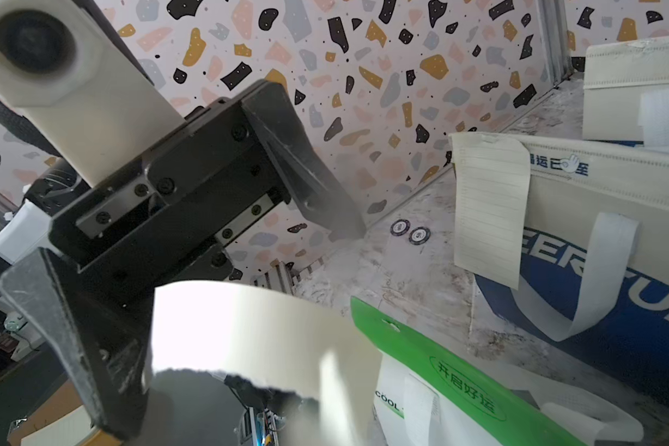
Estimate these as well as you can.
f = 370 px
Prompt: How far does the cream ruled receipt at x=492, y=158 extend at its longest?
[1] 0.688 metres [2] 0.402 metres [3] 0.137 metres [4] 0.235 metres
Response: 3

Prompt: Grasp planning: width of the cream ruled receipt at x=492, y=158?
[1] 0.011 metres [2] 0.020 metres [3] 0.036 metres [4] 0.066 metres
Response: 4

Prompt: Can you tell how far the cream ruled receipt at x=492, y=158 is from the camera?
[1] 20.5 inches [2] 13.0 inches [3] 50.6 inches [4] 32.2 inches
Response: 2

